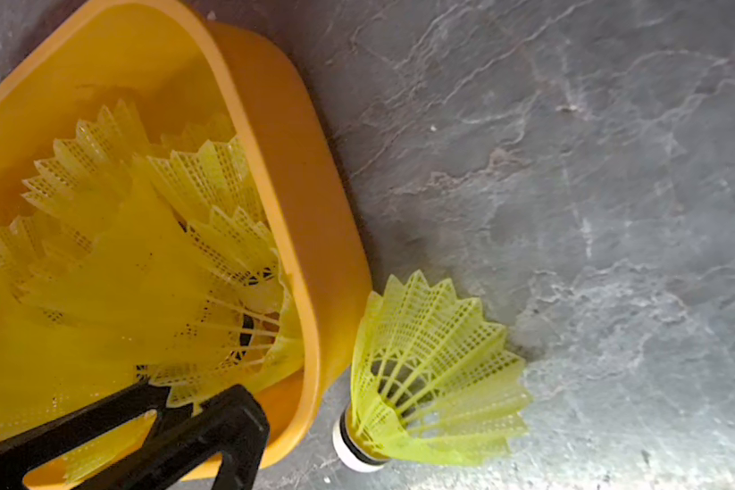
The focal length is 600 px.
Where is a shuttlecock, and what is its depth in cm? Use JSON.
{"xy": [438, 393], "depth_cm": 21.3}
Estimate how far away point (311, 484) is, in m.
0.286
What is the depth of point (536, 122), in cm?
20.0
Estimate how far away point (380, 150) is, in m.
0.233
